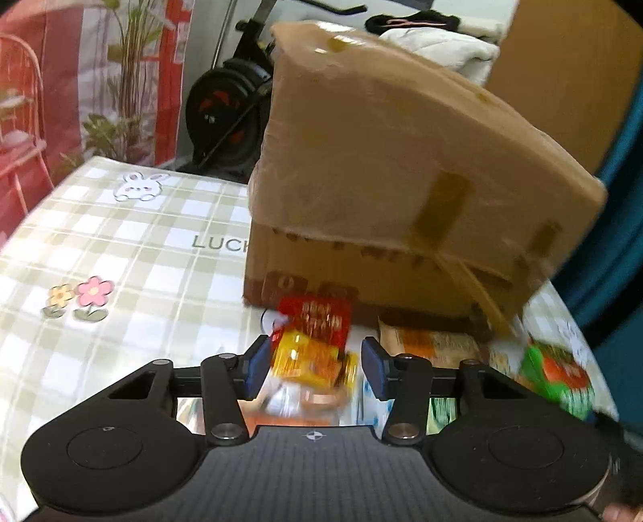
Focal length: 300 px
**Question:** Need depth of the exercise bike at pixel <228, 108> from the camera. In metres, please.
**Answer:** The camera is 1.060 metres from the exercise bike at pixel <228, 108>.

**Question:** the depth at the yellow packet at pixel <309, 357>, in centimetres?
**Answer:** Its depth is about 24.8 centimetres.

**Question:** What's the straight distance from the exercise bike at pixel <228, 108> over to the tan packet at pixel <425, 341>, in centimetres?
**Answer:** Approximately 117.6 centimetres.

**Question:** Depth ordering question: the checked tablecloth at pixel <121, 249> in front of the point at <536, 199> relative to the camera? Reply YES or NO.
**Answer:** NO

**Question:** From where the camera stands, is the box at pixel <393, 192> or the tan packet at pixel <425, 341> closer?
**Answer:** The box is closest.

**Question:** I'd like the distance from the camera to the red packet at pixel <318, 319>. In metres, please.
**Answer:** It's about 0.268 metres away.

